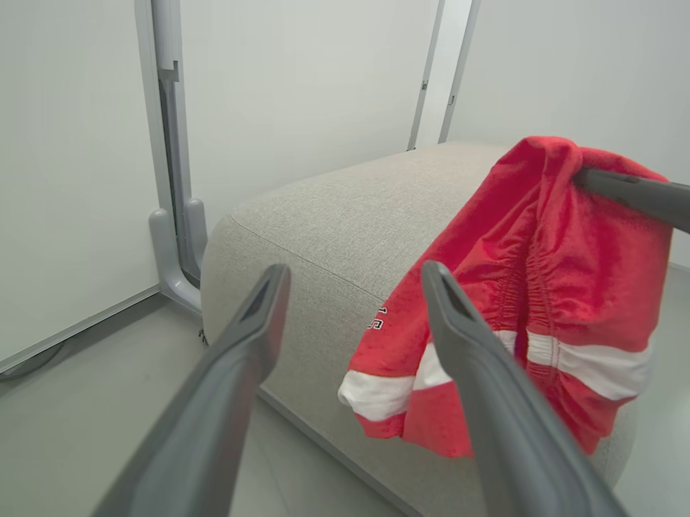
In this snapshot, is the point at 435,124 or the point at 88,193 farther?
the point at 435,124

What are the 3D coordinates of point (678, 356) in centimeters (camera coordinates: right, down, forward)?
(83.2, 24.7, 80.4)

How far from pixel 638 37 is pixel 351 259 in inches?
47.99

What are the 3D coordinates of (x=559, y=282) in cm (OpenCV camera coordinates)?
(12.1, 1.4, 18.9)

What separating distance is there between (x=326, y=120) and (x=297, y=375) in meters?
0.77

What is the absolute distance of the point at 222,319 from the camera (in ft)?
1.67

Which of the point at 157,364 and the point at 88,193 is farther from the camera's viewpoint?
the point at 157,364

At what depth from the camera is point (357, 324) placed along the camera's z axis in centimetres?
37.1

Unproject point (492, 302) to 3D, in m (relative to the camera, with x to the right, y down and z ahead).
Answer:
(0.092, 0.028, 0.214)

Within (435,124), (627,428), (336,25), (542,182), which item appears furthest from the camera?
(435,124)

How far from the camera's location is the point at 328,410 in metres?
0.43

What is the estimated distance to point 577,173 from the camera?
187mm

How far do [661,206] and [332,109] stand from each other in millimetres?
951

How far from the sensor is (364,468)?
17.27 inches

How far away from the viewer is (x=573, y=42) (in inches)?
41.18

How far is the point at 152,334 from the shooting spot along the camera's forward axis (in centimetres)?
73.8

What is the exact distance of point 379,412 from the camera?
11.05 inches

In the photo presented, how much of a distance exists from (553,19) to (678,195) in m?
1.29

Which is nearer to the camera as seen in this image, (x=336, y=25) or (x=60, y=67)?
(x=60, y=67)

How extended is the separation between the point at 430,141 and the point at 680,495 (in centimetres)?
137.2

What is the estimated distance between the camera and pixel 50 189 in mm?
523

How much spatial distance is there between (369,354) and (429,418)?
75 mm

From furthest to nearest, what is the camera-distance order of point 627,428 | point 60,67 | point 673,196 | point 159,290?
point 159,290 > point 60,67 > point 627,428 > point 673,196
